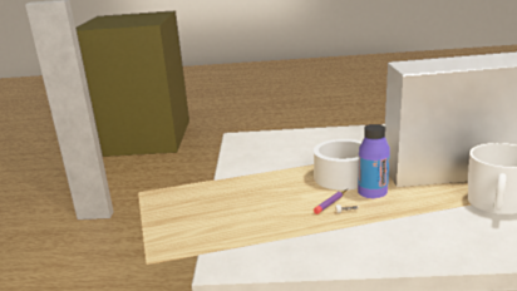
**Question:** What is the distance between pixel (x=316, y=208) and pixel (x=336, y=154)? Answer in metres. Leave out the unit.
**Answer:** 0.165

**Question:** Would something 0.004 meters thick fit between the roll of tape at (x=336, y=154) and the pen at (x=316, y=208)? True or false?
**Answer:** true

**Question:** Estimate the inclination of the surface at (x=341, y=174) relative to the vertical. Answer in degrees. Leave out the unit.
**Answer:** 0

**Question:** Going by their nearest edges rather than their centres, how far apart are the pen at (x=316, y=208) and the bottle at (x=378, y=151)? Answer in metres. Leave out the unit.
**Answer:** 0.014

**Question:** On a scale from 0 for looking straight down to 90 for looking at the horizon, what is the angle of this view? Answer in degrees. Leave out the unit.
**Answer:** 69

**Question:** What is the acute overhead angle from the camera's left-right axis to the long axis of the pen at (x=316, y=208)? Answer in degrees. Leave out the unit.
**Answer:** 50

